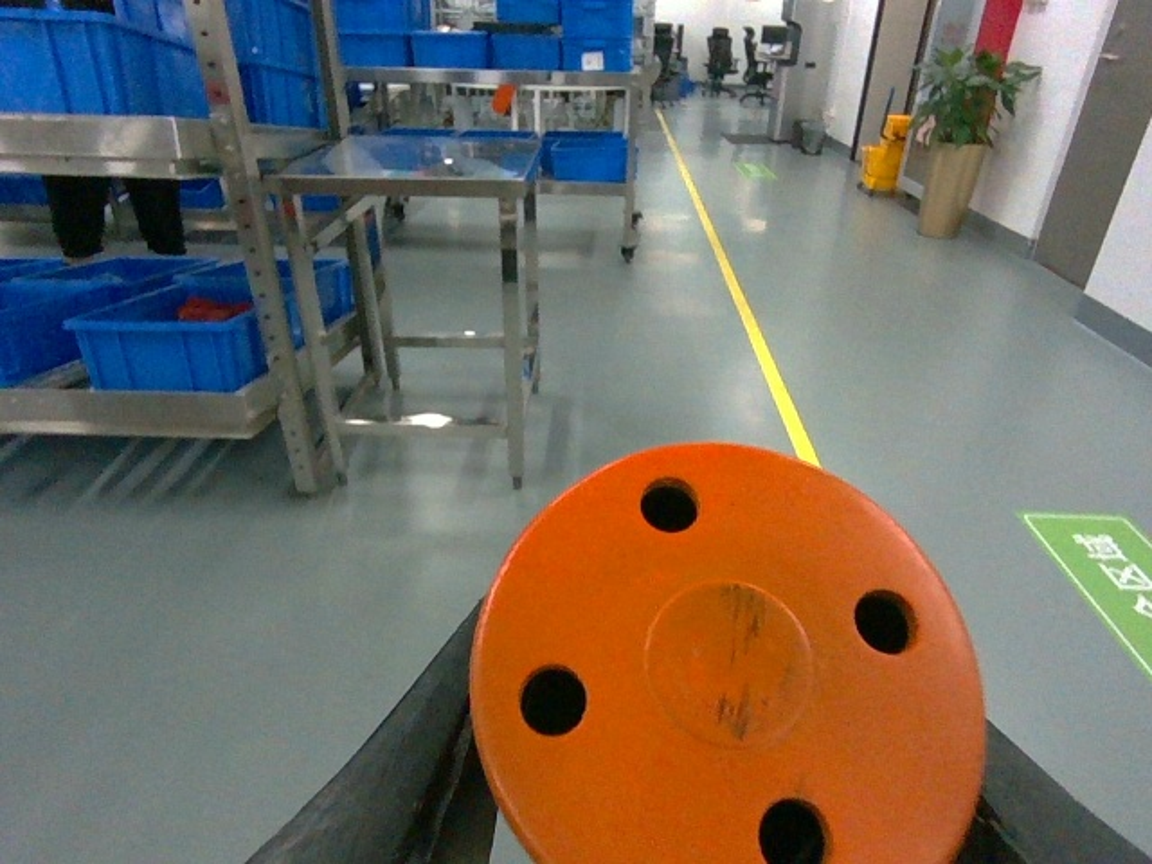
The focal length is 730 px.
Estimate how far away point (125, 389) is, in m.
1.560
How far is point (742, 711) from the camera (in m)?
0.065
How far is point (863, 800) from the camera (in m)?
0.063
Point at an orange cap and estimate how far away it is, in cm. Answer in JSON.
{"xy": [729, 656], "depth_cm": 6.5}
